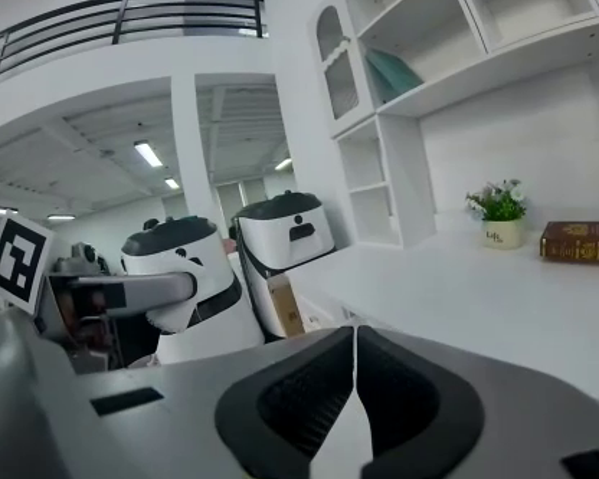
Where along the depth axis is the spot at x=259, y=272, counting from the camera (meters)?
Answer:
Around 1.295 m.
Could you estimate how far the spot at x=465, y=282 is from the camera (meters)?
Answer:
I'd say 0.378 m.
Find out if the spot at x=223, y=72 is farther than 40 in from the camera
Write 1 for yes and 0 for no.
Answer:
1
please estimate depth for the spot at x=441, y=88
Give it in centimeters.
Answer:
I'd say 44.9 cm.
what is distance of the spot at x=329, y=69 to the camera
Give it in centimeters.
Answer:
It's about 78.2 cm away.
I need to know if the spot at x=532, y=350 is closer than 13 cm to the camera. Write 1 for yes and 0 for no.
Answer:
0
